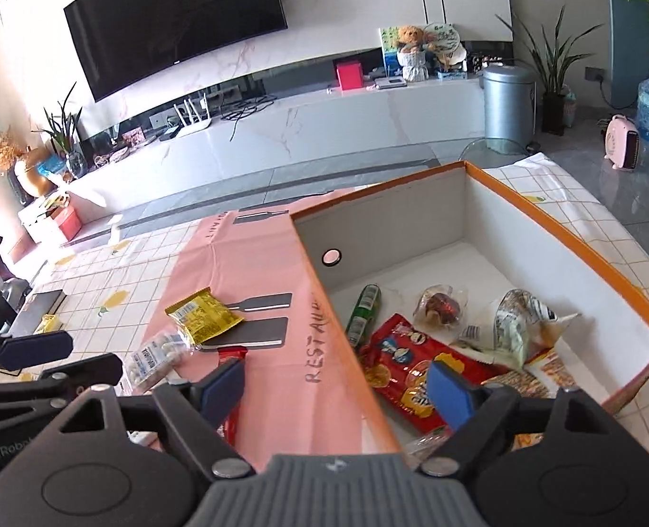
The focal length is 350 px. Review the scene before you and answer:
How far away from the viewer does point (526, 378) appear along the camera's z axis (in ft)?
0.772

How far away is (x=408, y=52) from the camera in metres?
1.522

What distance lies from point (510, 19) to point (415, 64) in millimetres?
659

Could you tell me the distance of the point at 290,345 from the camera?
1.239 feet

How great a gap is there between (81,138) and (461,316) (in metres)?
2.561

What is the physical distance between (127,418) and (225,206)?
161.9 centimetres

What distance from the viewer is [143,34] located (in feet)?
4.732

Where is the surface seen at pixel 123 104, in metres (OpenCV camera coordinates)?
(-1.240, -0.990, 1.788)

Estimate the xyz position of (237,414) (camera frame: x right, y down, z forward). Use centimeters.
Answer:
(-8.6, 14.7, 32.0)

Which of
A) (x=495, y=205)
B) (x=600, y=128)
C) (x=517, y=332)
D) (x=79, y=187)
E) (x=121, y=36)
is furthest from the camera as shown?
(x=79, y=187)

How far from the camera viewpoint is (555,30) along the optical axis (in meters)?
1.248

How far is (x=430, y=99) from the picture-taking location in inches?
61.18

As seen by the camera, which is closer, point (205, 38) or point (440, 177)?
point (440, 177)

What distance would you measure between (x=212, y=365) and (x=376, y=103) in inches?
60.83

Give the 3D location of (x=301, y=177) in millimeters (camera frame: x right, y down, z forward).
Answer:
(-110, -405, 1660)

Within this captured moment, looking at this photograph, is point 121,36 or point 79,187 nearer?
point 121,36

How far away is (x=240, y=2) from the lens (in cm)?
137.4

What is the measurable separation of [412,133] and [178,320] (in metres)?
1.574

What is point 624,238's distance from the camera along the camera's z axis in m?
0.383

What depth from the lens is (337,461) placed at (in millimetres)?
55

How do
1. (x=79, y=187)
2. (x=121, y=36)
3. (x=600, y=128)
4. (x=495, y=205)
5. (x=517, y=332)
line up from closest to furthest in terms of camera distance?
1. (x=517, y=332)
2. (x=495, y=205)
3. (x=121, y=36)
4. (x=600, y=128)
5. (x=79, y=187)

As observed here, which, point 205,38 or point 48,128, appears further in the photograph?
point 48,128

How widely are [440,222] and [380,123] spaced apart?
1390 mm
